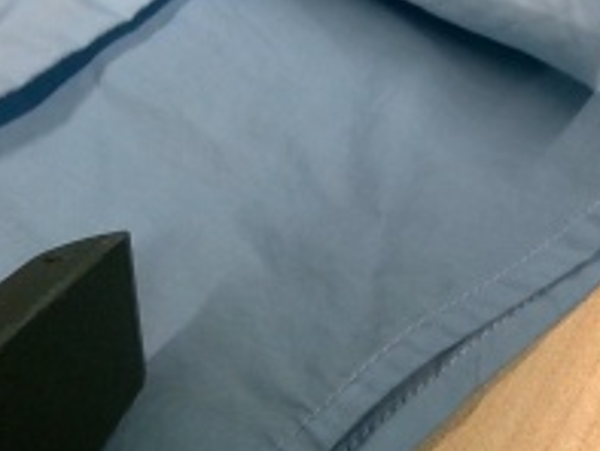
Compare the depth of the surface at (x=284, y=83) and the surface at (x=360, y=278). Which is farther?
the surface at (x=284, y=83)

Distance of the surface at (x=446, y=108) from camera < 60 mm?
no

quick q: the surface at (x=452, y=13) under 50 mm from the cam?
no

